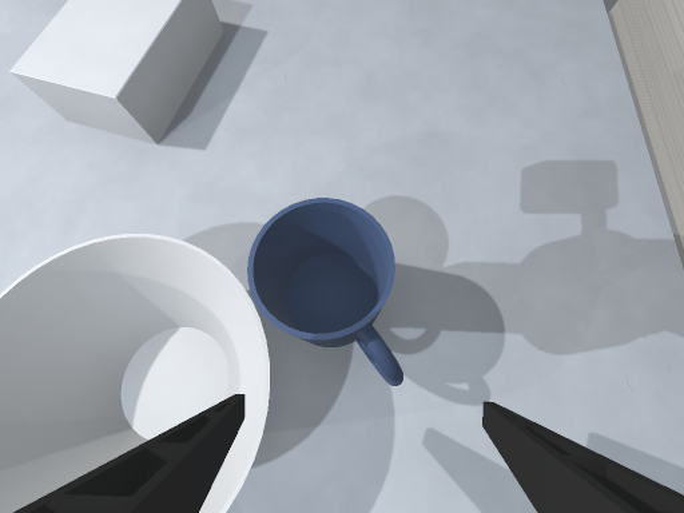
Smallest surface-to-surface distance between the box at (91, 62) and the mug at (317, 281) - 18.8 centimetres
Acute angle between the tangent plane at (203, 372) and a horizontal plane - 0 degrees
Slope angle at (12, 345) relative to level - 59 degrees
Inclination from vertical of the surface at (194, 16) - 0 degrees
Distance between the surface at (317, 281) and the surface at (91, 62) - 26.4 centimetres
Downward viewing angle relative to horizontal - 72 degrees
